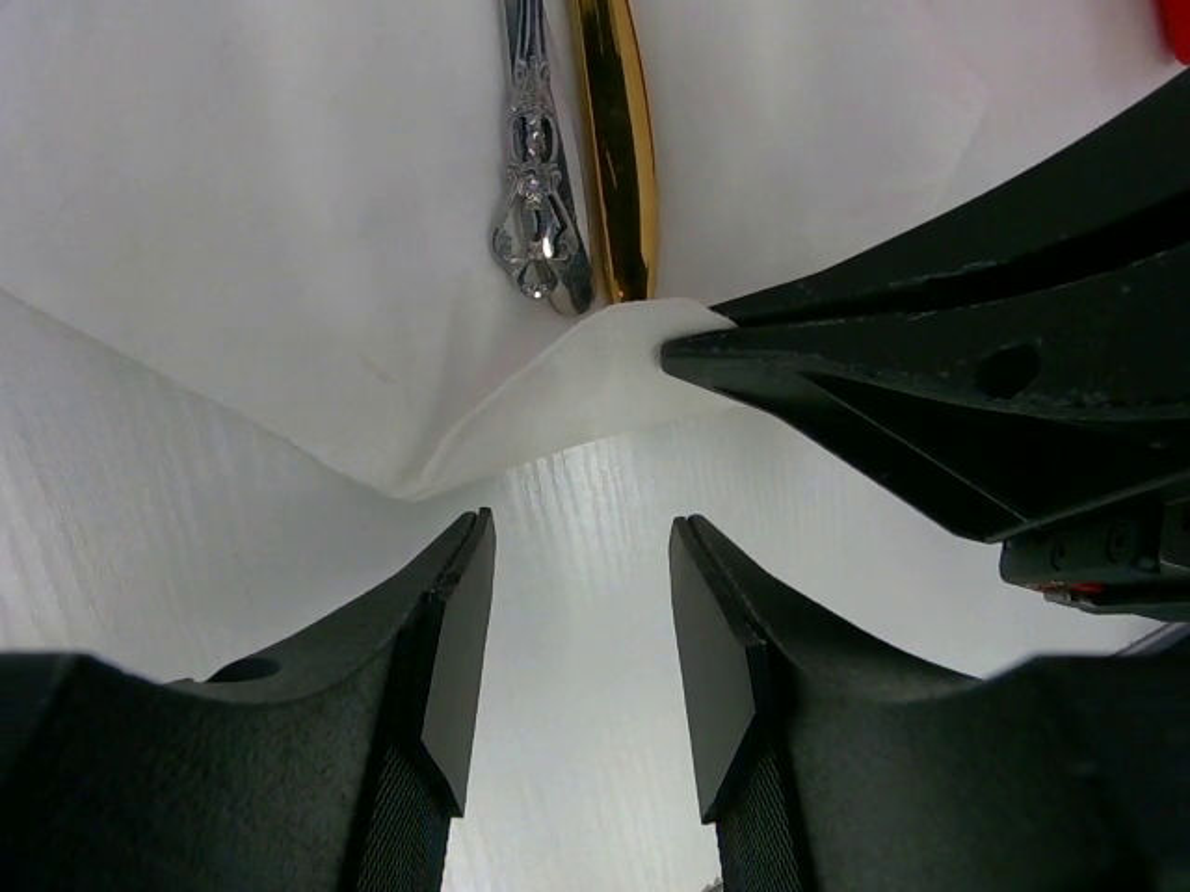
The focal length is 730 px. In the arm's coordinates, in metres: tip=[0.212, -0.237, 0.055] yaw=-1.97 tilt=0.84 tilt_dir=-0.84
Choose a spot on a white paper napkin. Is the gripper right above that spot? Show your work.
White paper napkin: pixel (250, 186)
Going straight down, the gripper lands at: (510, 500)
Offset right in the image ≈ -0.056 m
Offset up in the image ≈ 0.072 m
Image right, in the arm's axes = (cos(yaw), sin(yaw)) = (cos(-1.97), sin(-1.97)) = (-0.389, -0.921)
Image up, in the arm's axes = (-sin(yaw), cos(yaw)) = (0.921, -0.389)
Move = offset right · image right + offset up · image up = -0.056 · (-0.389, -0.921) + 0.072 · (0.921, -0.389) = (0.088, 0.024) m
New position = tip + move = (0.212, -0.237) + (0.088, 0.024) = (0.300, -0.213) m
Distance to move = √(0.088² + 0.024²) = 0.091 m
Lined up (within 0.02 m)? 0.091 ≥ 0.02, so no
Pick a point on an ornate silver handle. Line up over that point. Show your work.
Ornate silver handle: pixel (540, 249)
Going straight down, the gripper lands at: (510, 500)
Offset right in the image ≈ 0.007 m
Offset up in the image ≈ 0.063 m
Image right, in the arm's axes = (cos(yaw), sin(yaw)) = (cos(-1.97), sin(-1.97)) = (-0.389, -0.921)
Image up, in the arm's axes = (-sin(yaw), cos(yaw)) = (0.921, -0.389)
Move = offset right · image right + offset up · image up = 0.007 · (-0.389, -0.921) + 0.063 · (0.921, -0.389) = (0.055, -0.031) m
New position = tip + move = (0.212, -0.237) + (0.055, -0.031) = (0.267, -0.268) m
Distance to move = √(0.055² + (-0.031)²) = 0.063 m
Lined up before moving (within 0.02 m)? 0.063 ≥ 0.02, so no
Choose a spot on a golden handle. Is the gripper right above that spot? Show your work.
Golden handle: pixel (618, 125)
Going straight down, the gripper lands at: (510, 500)
Offset right in the image ≈ 0.026 m
Offset up in the image ≈ 0.092 m
Image right, in the arm's axes = (cos(yaw), sin(yaw)) = (cos(-1.97), sin(-1.97)) = (-0.389, -0.921)
Image up, in the arm's axes = (-sin(yaw), cos(yaw)) = (0.921, -0.389)
Move = offset right · image right + offset up · image up = 0.026 · (-0.389, -0.921) + 0.092 · (0.921, -0.389) = (0.075, -0.060) m
New position = tip + move = (0.212, -0.237) + (0.075, -0.060) = (0.287, -0.297) m
Distance to move = √(0.075² + (-0.060)²) = 0.096 m
Lined up (within 0.02 m)? 0.096 ≥ 0.02, so no
